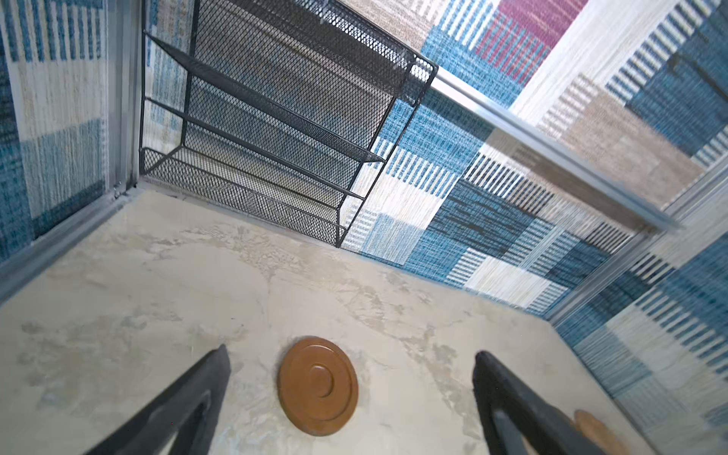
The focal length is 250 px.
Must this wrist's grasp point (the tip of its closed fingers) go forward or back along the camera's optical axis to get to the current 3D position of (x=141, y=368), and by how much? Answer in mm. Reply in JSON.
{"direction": "forward", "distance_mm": 174}

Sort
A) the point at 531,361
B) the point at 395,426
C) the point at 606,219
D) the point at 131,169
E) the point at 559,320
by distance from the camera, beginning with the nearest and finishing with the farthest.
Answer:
the point at 395,426
the point at 131,169
the point at 531,361
the point at 606,219
the point at 559,320

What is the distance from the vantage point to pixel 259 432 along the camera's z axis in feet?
0.892

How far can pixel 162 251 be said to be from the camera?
0.387 meters

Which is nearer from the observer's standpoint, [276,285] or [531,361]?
[276,285]

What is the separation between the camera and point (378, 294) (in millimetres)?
531

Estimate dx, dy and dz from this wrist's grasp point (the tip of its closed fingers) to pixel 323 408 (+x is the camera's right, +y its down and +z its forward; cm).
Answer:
(-3.0, 16.3, 21.4)

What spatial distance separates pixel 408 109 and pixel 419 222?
0.251m

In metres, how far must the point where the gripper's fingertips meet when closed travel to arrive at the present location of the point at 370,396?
0.316

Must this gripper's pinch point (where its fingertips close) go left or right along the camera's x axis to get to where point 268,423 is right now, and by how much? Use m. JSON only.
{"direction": "left", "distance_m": 0.089}

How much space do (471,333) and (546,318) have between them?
46.4 cm

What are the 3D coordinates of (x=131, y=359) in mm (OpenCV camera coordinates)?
(-232, 140, 271)

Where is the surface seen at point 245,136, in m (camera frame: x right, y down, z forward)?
(-0.196, -0.148, 0.483)

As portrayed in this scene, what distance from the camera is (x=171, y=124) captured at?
0.455 metres

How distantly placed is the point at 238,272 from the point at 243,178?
0.183 metres

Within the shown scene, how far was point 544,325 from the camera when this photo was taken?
2.501 ft

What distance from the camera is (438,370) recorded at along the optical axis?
442 mm

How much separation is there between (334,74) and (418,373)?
497mm

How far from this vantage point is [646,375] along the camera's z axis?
621 mm

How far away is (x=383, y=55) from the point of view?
0.402m

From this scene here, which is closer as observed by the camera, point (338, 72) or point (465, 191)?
point (338, 72)

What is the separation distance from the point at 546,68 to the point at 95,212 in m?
0.807

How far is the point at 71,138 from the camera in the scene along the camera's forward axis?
36.8 cm

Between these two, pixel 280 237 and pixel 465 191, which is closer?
pixel 280 237

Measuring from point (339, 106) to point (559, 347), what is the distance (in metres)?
0.827

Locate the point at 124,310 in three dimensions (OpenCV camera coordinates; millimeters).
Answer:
(-268, 102, 304)

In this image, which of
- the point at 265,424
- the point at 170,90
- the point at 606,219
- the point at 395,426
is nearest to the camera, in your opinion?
the point at 265,424
